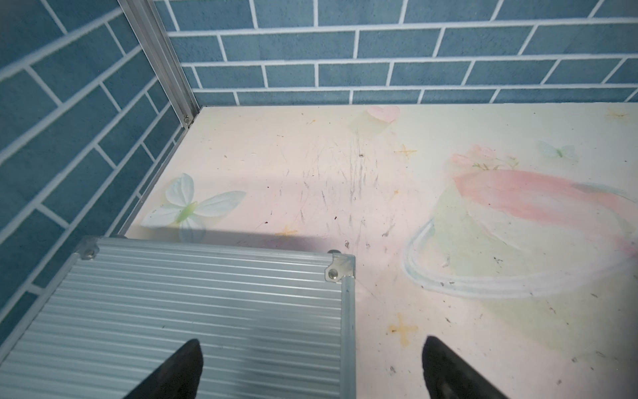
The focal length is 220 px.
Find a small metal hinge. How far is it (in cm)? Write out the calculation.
Position in the image: (340, 269)
Edges: (327, 267), (354, 269)
Span in the image = sqrt((354 - 327)^2 + (269 - 267)^2) = 27 px
Real span: about 1.8 cm
Distance from the camera = focal length * real span / span in the image = 220 * 1.8 / 27 = 14.7 cm
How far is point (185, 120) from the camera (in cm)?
41.8
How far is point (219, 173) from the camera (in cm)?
28.7
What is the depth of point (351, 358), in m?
0.12
